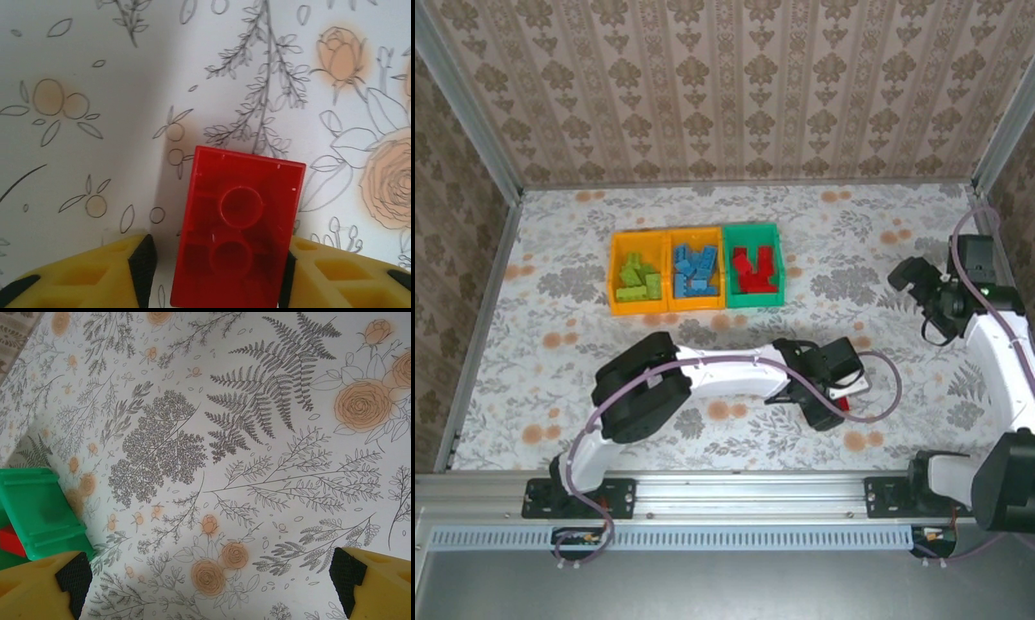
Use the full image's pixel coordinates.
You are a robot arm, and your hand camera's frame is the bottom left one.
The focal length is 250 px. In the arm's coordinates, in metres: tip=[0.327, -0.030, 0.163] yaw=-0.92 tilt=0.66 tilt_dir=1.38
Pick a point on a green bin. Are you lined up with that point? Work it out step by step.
Green bin: pixel (38, 511)
Where the gripper would land if lowered straight down: (284, 509)
Error right in the image ≈ -0.288 m
Error up in the image ≈ -0.009 m
Image right, in the arm's axes = (cos(yaw), sin(yaw)) = (cos(-0.92), sin(-0.92)) = (0.606, -0.796)
Image up, in the arm's axes = (-sin(yaw), cos(yaw)) = (0.796, 0.606)
Move = error right · image right + error up · image up = -0.288 · (0.606, -0.796) + (-0.009) · (0.796, 0.606) = (-0.182, 0.224) m
New position = tip + move = (0.327, -0.030) + (-0.182, 0.224) = (0.145, 0.194) m
Length of the move = √((-0.182)² + 0.224²) = 0.289 m
Lined up (within 0.02 m)? 0.289 ≥ 0.02, so no
